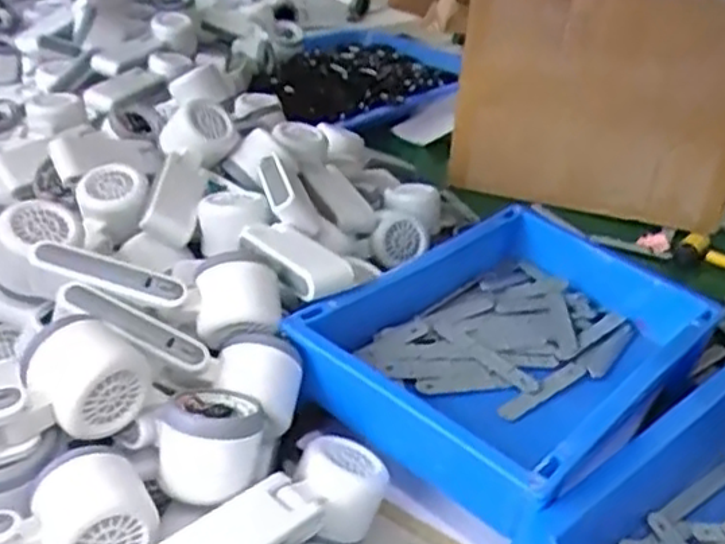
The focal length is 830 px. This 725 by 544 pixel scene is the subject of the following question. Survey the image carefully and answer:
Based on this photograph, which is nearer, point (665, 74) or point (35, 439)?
point (35, 439)

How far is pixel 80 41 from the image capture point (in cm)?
120.7

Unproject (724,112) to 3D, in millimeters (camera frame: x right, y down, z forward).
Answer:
(408, -180, 912)

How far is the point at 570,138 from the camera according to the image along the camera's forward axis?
98.3 cm

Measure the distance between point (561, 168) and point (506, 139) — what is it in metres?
0.077

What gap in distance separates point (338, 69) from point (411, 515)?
82.0 centimetres

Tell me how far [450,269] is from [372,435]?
0.635 feet

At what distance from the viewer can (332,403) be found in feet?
1.984

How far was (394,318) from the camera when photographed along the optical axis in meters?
0.673

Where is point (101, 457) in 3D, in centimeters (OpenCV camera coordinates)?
(-14.8, 10.5, 48.3)

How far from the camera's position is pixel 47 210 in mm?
629

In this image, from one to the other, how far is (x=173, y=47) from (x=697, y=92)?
710 mm

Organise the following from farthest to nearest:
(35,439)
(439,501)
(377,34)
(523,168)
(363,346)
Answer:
(377,34)
(523,168)
(363,346)
(439,501)
(35,439)

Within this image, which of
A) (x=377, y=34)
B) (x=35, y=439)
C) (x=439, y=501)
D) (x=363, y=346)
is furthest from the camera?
(x=377, y=34)

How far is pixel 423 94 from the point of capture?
124.7 cm

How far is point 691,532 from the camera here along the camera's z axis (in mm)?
576

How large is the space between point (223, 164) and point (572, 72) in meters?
0.420

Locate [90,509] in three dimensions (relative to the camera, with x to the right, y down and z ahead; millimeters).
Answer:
(-144, 126, 451)

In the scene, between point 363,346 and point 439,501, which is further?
point 363,346

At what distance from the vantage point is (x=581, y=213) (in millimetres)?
1004

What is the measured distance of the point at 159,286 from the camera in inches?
23.05

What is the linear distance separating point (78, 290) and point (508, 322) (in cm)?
34.1

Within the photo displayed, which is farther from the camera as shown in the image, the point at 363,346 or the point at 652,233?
the point at 652,233
